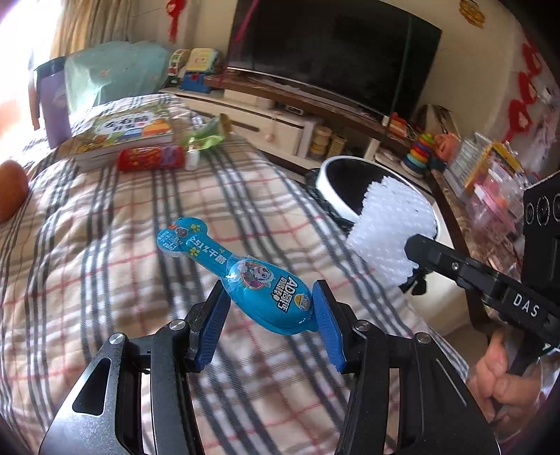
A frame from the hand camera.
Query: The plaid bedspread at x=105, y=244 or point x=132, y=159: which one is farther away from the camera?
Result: Point x=132, y=159.
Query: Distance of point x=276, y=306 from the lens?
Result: 10.4 centimetres.
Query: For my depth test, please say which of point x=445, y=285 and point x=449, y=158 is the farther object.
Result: Point x=449, y=158.
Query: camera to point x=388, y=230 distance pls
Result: 13.0 centimetres.
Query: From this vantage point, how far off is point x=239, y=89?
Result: 104.0 centimetres.
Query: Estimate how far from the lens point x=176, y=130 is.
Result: 33.2 centimetres.
